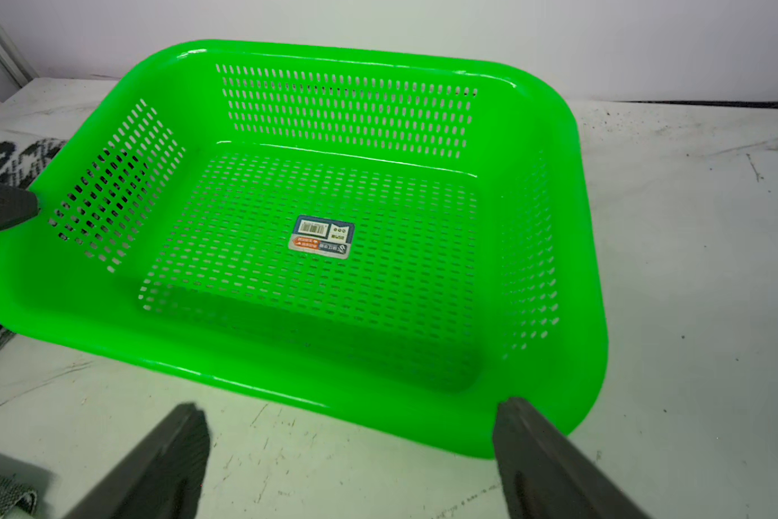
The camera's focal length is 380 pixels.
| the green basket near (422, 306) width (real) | 0.268 m |
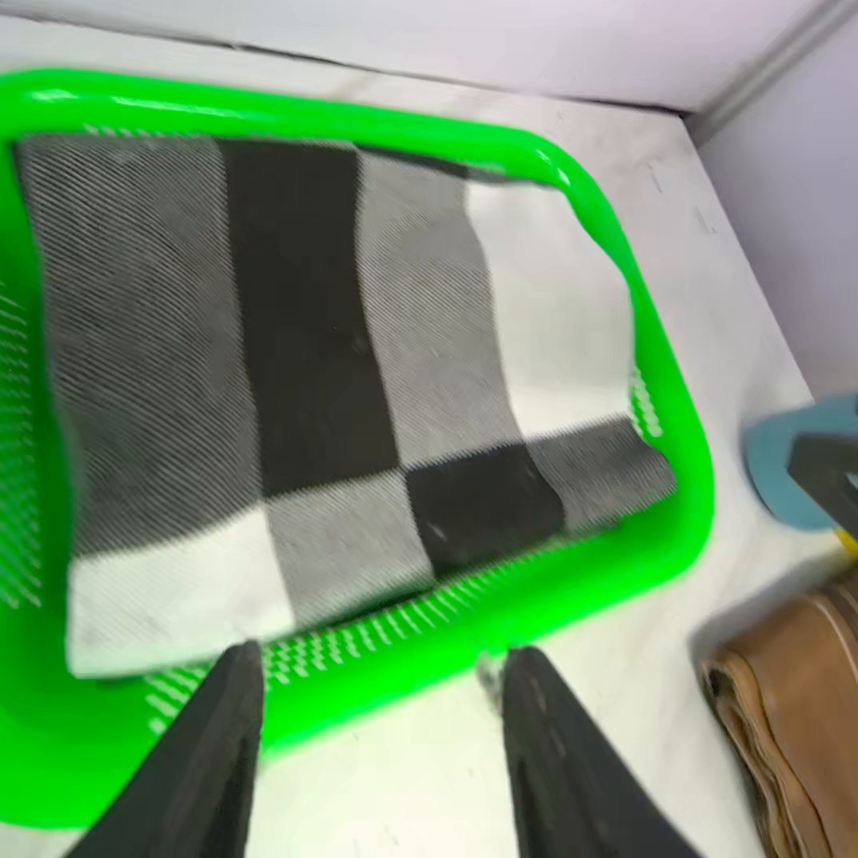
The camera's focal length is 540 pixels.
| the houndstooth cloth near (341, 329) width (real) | 0.209 m |
